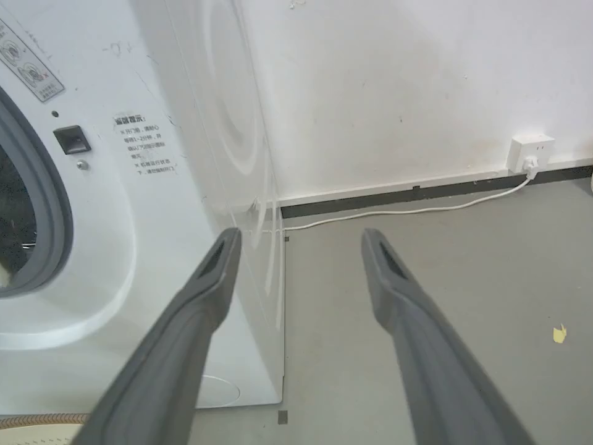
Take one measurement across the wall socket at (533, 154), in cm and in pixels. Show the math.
Physical size ≈ 11.0 cm
Edge pixels: (508, 154), (551, 154)
Size in the image = 551 - 508 = 43 px
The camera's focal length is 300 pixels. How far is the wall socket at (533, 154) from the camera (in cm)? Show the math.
Depth = focal length · physical size / size in the image = 300 · 11.0 / 43 = 76.7 cm
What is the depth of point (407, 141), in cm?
77.9
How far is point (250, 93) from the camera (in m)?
0.589
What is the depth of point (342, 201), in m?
0.876
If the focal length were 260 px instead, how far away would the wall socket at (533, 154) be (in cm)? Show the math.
Depth = focal length · physical size / size in the image = 260 · 11.0 / 43 = 66.5 cm
